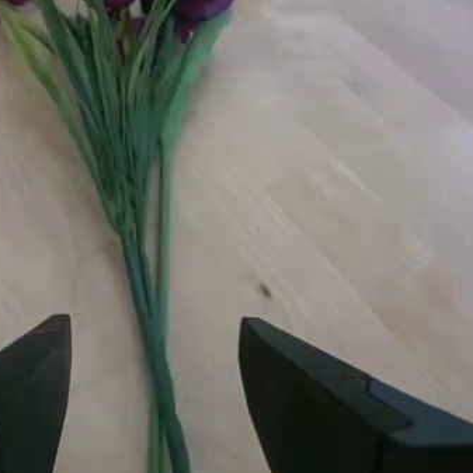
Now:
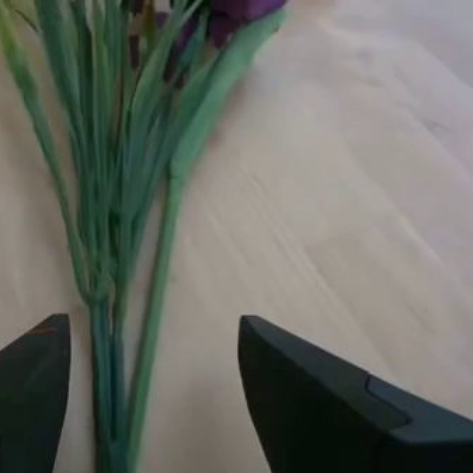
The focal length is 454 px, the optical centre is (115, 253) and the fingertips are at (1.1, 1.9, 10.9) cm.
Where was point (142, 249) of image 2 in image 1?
[150, 199]
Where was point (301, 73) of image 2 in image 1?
[251, 57]
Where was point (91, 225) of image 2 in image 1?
[116, 186]
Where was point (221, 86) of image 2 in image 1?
[190, 73]
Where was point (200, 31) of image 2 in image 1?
[169, 32]
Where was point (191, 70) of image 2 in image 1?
[166, 63]
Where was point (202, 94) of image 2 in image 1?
[177, 81]
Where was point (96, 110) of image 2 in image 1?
[105, 104]
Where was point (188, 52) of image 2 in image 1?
[163, 48]
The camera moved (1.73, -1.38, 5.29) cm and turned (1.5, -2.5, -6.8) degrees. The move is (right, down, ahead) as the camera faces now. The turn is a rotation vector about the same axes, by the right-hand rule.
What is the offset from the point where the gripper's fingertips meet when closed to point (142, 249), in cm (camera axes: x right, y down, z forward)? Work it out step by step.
In image 1: (150, 199)
Lens distortion: small
With the camera's turn undone = (150, 199) rotated by (-1.5, 2.5, 6.8) degrees = (175, 216)
Disparity in x = 175 - 142 = 33 px
Pixels from centre = 175 - 115 = 60 px
Depth = (focal length · move right - pixels from centre · move ahead) / disparity = (454 · 1.73 - 60 · 5.29) / 33 = (785.42 - 317.4) / 33 = 468.02 / 33 = 14.2 cm
Right of the camera = (x - centre x) · depth / focal length = (142 - 115) · 14.2 / 454 = 0.8 cm
Down from the camera = (y - centre y) · depth / focal length = (249 - 253) · 14.2 / 454 = -0.1 cm
Offset = (right, down, depth) - fingertips = (0.8, -0.1, 14.2) - (1.1, 1.9, 10.9) = (-0.3, -2.0, 3.3) cm
Would the fingertips close on that exact spot? no
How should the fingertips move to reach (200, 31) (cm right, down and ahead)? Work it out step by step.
In image 1: (169, 32)
Lens distortion: small
With the camera's turn undone = (169, 32) rotated by (-1.5, 2.5, 6.8) degrees = (213, 54)
Disparity in y = 54 - 31 = 23 px
Pixels from centre = 54 - 253 = -199 px
Depth = (focal length · move down - pixels from centre · move ahead) / disparity = (454 · (-1.38) - (-199) · 5.29) / 23 = (-626.52 - (-1052.71)) / 23 = 426.19 / 23 = 18.5 cm
Right of the camera = (x - centre x) · depth / focal length = (200 - 115) · 18.5 / 454 = 3.5 cm
Down from the camera = (y - centre y) · depth / focal length = (31 - 253) · 18.5 / 454 = -9.0 cm
Offset = (right, down, depth) - fingertips = (3.5, -9.0, 18.5) - (1.1, 1.9, 10.9) = (2.4, -10.9, 7.6) cm
Would the fingertips close on that exact spot? no
